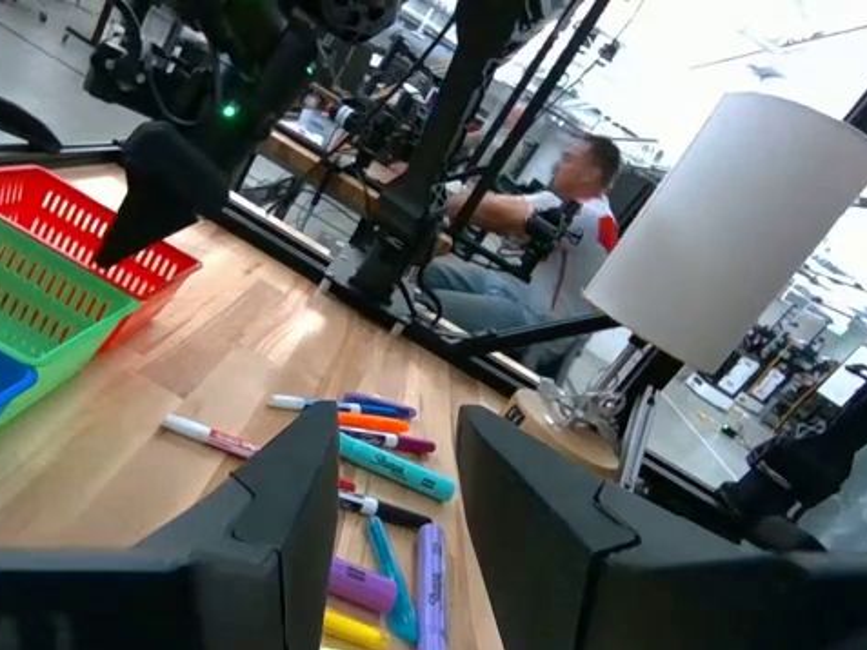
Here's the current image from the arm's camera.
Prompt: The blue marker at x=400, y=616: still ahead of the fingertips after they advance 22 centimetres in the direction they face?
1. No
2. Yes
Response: 1

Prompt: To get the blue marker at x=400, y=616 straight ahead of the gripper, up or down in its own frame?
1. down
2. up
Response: 1

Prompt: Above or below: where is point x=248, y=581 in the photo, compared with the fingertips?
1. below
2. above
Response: 1

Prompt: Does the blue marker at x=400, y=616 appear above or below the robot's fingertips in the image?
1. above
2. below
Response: 2

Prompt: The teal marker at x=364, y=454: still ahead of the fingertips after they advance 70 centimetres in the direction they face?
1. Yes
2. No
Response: 2

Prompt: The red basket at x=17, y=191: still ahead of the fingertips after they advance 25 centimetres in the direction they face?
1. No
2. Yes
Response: 2

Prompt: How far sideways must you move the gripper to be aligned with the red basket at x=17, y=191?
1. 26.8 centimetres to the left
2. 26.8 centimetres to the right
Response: 1

